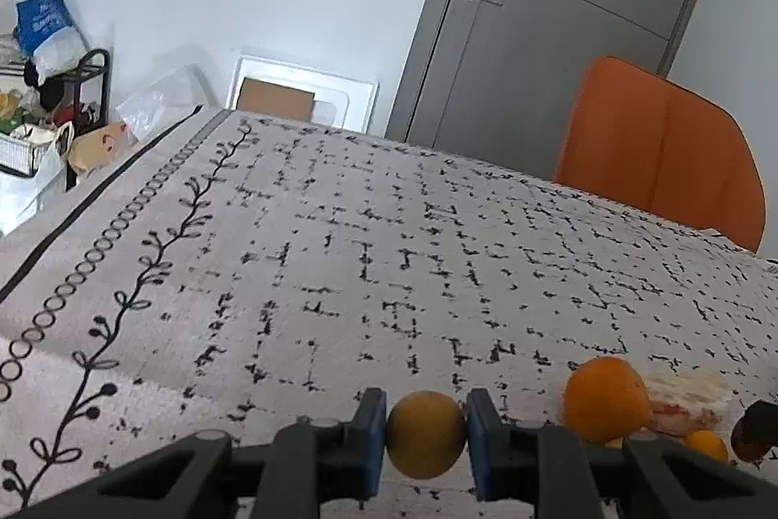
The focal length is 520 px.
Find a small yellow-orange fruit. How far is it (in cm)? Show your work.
Location: (424, 424)
Opposite edges: (426, 391), (426, 479)
Apparent size = 479 − 391 = 88 px
Real size ≈ 2.4 cm
Depth = focal length × real size / apparent size = 520 × 2.4 / 88 = 14.2 cm
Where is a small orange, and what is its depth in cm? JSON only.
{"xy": [607, 405], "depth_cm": 20.2}
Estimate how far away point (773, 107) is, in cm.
111.2
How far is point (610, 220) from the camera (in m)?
0.489
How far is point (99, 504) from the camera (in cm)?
6.1
